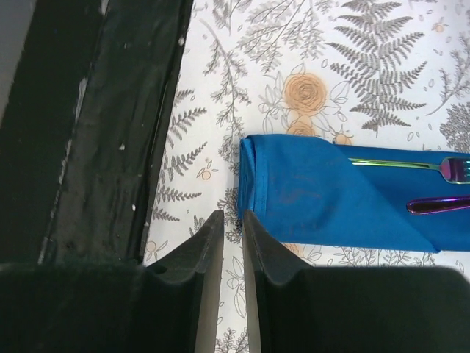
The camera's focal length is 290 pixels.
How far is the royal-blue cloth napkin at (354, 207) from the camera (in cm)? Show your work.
Actual size ≈ 8.4 cm
Edges: (351, 246), (359, 147)
Apparent size = √((359 - 351)² + (246 - 147)²) = 99 px
Distance from the camera = focal length · actual size / apparent size = 290 · 8.4 / 99 = 24.6 cm
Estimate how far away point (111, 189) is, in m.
0.23
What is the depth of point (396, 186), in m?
0.24
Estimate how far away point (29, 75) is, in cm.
23.5
